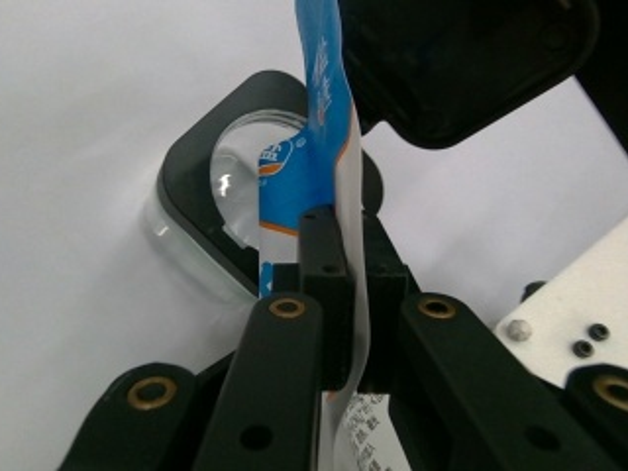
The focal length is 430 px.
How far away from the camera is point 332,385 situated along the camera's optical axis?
0.086 meters

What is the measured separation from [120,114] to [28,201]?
0.202 feet

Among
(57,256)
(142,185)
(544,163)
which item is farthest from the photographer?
(544,163)

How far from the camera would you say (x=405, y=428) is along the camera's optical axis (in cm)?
7.8

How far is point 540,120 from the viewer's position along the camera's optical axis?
1.232 ft

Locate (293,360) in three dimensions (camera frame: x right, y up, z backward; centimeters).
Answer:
(-0.3, -1.8, -6.2)

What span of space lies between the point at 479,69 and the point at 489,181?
201 millimetres

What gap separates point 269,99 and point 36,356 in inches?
5.86

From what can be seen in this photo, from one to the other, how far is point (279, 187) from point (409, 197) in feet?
0.555

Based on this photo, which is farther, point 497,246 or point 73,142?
point 497,246

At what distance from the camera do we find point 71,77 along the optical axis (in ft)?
0.675

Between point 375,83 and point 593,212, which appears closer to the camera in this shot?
point 375,83

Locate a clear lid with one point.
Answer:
(238, 167)

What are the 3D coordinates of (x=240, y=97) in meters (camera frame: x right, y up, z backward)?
(-0.027, 0.051, -0.156)

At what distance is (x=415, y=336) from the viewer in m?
0.069

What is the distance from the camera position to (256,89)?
0.159 meters

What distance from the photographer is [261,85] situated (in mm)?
161

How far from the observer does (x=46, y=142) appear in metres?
0.195
